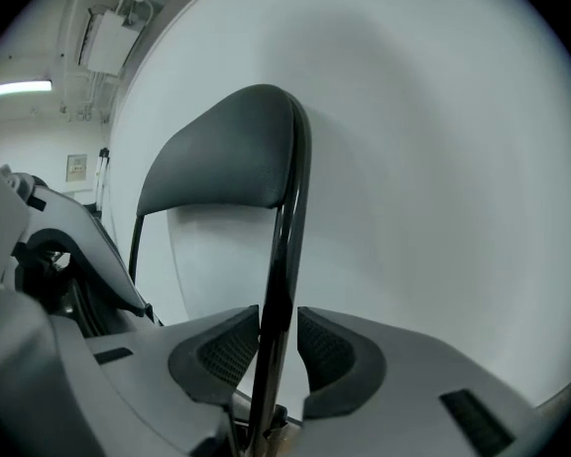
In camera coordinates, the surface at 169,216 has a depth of 38.1cm.
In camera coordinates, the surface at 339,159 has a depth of 20.7cm.
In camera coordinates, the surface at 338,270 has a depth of 23.5cm.
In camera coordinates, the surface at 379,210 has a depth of 20.4cm.
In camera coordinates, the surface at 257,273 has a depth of 31.5cm.
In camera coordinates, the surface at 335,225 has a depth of 22.7cm.
